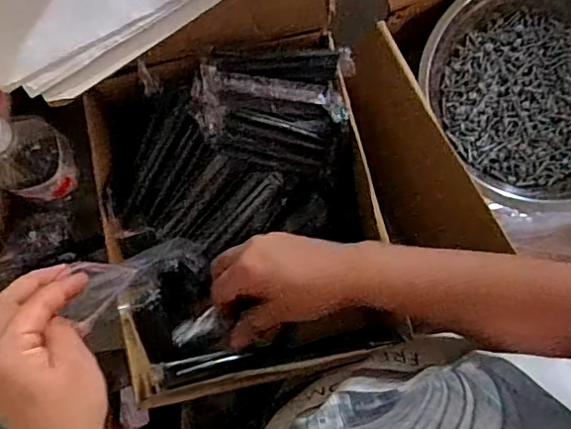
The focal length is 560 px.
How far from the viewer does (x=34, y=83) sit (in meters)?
0.389

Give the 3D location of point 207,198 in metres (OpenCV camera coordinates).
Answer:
(-0.077, -0.016, 0.545)

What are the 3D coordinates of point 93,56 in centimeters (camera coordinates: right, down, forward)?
(-13.7, -11.3, 39.4)

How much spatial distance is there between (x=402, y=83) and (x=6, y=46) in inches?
13.66

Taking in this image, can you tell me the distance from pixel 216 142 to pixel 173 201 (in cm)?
7.1

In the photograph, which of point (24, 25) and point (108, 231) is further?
point (108, 231)

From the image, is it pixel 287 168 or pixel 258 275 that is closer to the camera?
pixel 258 275

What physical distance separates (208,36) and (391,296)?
10.68 inches

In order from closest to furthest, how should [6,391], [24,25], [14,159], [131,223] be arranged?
[6,391] < [24,25] < [14,159] < [131,223]

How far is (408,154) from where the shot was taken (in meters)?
0.567

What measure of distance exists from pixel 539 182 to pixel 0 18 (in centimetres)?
52.9

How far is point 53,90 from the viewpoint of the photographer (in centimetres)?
39.4

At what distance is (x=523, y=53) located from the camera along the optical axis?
0.625m

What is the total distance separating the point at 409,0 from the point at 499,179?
8.31 inches

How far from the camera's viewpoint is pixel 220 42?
0.489 m

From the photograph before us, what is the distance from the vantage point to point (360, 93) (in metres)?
0.599

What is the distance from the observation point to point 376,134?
597mm

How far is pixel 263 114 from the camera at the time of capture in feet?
1.737

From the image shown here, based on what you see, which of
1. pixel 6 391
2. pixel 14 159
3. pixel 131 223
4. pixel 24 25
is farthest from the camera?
pixel 131 223

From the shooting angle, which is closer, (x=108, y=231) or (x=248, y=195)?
(x=108, y=231)

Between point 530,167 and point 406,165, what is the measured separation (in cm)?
14.6

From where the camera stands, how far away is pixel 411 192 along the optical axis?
58.0cm

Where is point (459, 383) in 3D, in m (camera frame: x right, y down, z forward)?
(0.101, 0.098, 0.328)
